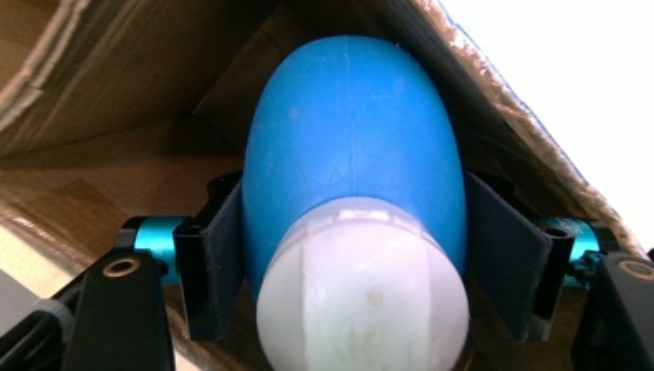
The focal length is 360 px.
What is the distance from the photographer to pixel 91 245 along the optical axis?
0.09m

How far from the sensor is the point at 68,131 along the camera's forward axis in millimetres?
105

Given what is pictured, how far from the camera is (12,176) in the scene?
0.09 meters

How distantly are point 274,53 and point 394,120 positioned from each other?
0.547 ft

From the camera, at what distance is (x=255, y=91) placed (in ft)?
0.76

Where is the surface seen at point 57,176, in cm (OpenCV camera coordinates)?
(-7.3, -0.2, 9.6)

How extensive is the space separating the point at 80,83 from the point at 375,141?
0.248 feet

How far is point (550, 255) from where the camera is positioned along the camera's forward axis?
70mm

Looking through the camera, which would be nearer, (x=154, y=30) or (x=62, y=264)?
(x=62, y=264)

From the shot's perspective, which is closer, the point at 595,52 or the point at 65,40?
the point at 65,40

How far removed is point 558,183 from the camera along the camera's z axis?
0.08 m

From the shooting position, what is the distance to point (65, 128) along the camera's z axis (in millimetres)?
101

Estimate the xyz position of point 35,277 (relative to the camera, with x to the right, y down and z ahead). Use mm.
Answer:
(-231, 73, 281)

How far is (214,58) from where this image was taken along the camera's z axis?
0.19 m

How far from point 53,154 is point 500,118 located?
0.12 meters
